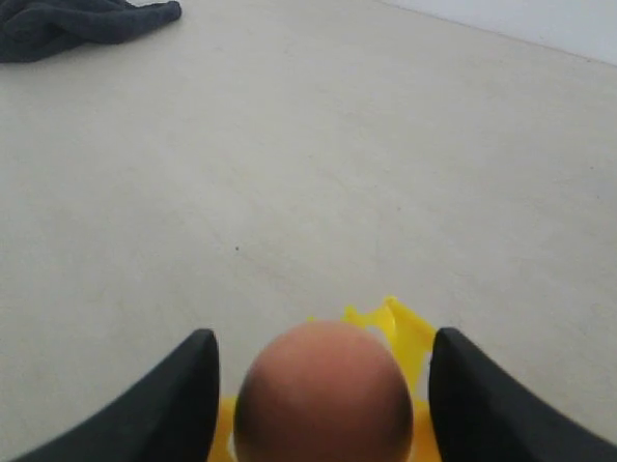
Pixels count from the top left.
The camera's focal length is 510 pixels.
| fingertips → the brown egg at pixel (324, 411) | 1.9 cm. |
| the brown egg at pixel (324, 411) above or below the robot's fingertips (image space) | Below. |
